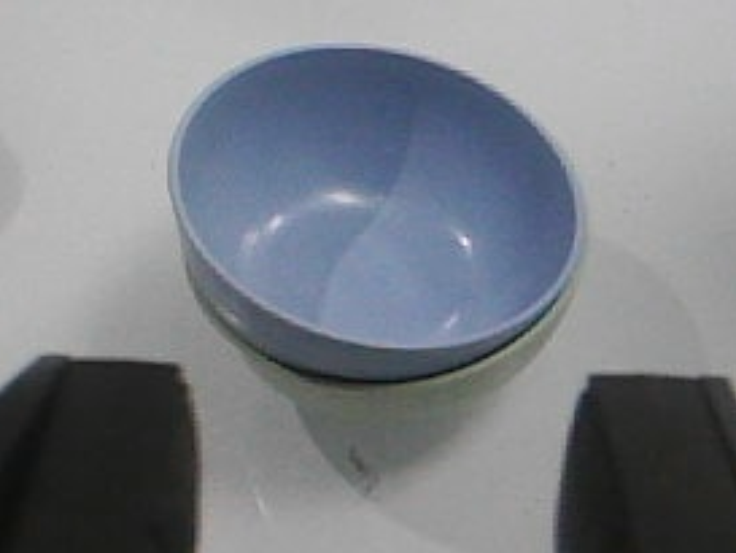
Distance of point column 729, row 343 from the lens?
The camera is 18.3 inches from point column 729, row 343.
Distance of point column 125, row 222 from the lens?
The camera is 20.5 inches from point column 125, row 222.
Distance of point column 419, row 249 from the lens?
The camera is 18.8 inches from point column 419, row 249.
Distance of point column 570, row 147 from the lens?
The camera is 20.7 inches from point column 570, row 147.
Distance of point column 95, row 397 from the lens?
The camera is 4.4 inches from point column 95, row 397.
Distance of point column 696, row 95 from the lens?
The camera is 21.1 inches from point column 696, row 95.
